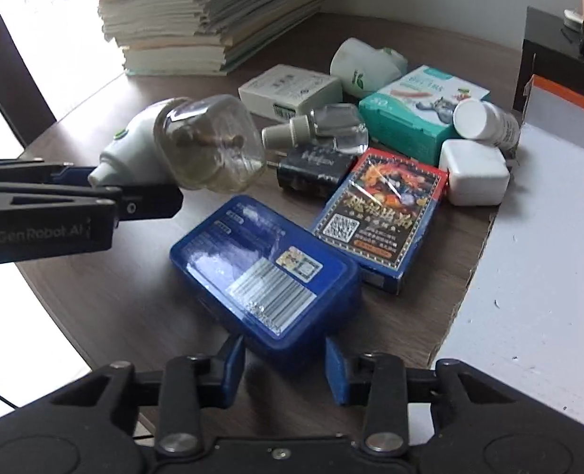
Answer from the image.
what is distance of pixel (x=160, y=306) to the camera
0.198 m

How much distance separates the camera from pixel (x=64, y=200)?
0.108 m

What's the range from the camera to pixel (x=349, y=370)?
0.100 m

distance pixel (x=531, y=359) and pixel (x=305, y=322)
0.120 m

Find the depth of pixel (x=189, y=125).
0.152 m

